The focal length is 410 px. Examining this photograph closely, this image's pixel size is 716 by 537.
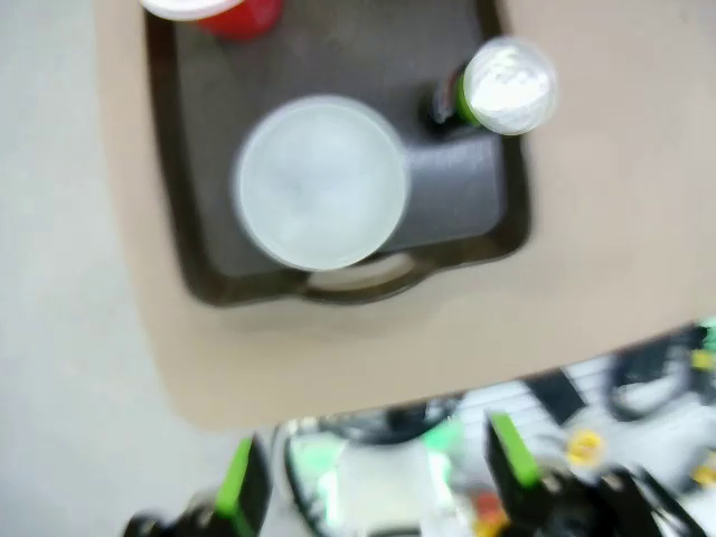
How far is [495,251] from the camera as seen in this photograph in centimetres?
34.5

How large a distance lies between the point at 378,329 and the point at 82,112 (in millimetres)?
373

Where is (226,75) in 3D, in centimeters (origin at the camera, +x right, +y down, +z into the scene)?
(-9.7, -15.9, 28.4)

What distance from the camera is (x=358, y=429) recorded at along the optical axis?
19.87 inches

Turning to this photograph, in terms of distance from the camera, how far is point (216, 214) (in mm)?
315

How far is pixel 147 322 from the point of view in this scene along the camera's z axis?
33.0cm

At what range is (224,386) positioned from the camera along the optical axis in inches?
14.04

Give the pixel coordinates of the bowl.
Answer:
[320,181]

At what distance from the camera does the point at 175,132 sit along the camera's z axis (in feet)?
0.956

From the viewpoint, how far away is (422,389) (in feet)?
1.266

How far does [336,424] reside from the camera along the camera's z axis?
1.615 feet

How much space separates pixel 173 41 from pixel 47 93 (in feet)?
0.597

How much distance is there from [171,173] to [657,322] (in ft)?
1.904

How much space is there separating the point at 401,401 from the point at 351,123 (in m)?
0.261

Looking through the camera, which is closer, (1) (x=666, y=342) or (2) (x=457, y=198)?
(2) (x=457, y=198)

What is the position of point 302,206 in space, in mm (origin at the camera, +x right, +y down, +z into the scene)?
(-36, -55, 311)

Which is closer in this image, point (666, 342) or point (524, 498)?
point (524, 498)

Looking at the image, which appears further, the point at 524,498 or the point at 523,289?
the point at 523,289
